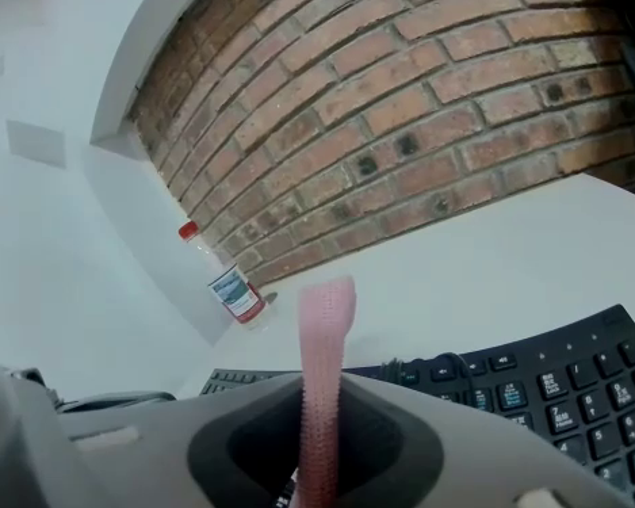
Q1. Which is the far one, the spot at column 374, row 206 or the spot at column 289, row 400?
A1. The spot at column 374, row 206.

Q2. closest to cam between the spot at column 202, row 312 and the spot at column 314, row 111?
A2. The spot at column 314, row 111.

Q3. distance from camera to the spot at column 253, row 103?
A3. 36.4 centimetres.

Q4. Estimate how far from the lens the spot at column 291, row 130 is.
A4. 36.9 centimetres.

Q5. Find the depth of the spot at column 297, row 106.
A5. 34.4 centimetres.

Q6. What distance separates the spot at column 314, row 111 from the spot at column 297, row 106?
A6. 3.7 centimetres.

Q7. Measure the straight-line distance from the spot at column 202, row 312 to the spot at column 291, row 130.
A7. 52.7 centimetres.

